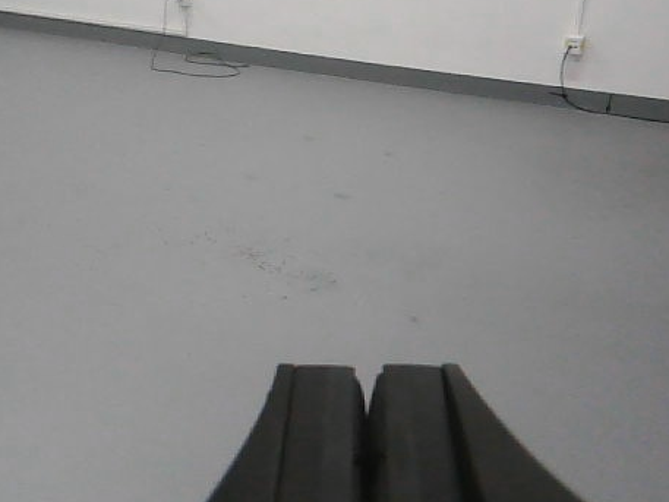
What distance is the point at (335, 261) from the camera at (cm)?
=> Depth: 206 centimetres.
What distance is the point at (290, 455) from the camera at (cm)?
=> Depth: 12 centimetres.
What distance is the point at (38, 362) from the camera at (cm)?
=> Depth: 164 centimetres.
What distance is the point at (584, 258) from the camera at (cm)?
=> Depth: 211 centimetres.
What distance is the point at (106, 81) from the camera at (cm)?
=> Depth: 356 centimetres.
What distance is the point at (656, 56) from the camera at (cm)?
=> Depth: 316 centimetres.
